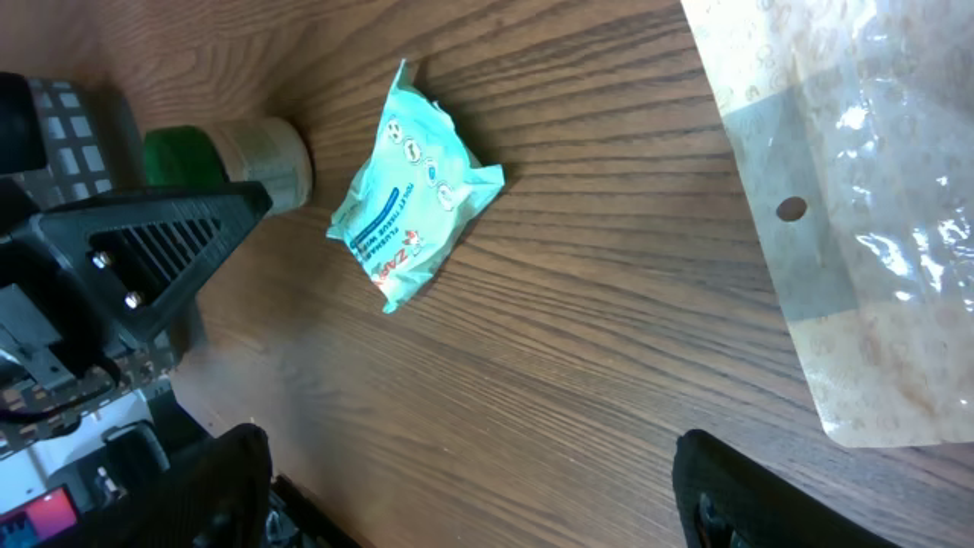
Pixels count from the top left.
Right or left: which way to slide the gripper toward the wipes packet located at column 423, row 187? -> Left
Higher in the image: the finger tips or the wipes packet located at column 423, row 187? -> The wipes packet located at column 423, row 187
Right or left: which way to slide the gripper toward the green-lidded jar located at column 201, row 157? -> Left
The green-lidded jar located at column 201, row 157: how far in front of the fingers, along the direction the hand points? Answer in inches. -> ~8.5 inches
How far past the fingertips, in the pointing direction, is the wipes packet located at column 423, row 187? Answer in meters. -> ~0.165 meters
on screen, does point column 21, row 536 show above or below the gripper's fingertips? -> Below
